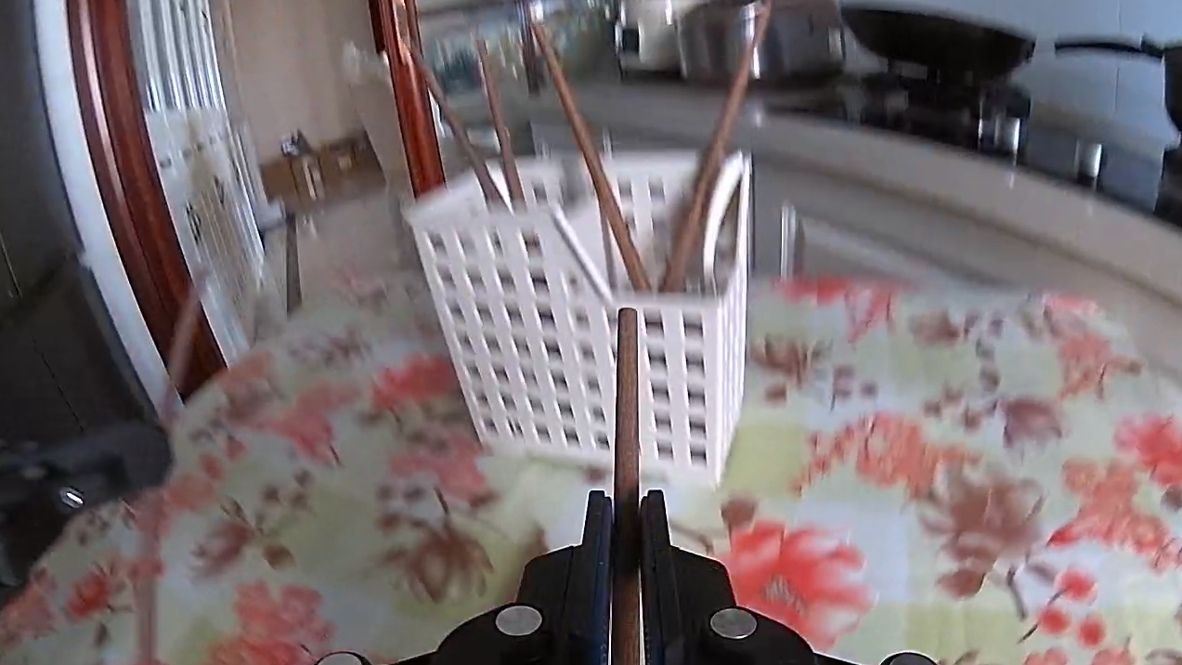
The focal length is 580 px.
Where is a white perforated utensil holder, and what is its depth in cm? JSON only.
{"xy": [530, 288], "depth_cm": 25.2}
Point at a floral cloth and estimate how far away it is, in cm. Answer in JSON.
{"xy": [969, 480], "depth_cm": 26.8}
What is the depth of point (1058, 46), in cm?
53.6
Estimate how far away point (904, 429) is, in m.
0.310
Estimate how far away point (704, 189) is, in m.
0.267
